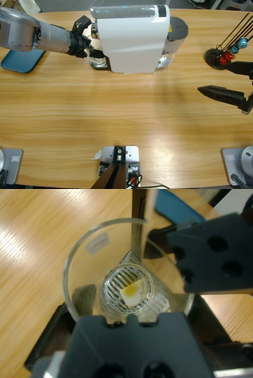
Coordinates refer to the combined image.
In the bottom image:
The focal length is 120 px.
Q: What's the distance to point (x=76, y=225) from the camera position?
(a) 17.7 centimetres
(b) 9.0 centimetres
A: a
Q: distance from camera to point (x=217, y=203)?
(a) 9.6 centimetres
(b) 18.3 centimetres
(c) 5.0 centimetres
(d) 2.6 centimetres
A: b
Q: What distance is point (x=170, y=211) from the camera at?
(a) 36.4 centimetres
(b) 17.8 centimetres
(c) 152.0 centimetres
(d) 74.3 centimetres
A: b
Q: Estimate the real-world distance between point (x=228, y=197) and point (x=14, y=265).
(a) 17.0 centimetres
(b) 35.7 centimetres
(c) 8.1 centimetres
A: b
